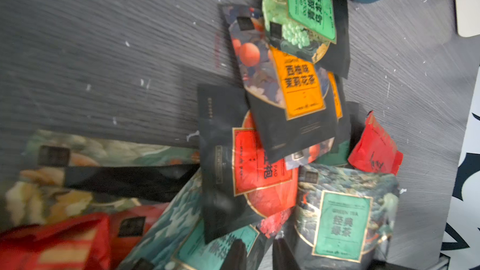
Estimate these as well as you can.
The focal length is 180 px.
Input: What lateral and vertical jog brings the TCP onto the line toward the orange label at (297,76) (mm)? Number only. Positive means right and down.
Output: 28, -75
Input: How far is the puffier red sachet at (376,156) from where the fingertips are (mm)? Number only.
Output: 171
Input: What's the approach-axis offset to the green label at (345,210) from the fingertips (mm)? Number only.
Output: 34
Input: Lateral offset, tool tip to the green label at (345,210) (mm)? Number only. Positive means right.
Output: 65
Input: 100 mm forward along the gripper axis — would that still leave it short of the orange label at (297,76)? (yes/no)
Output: No.
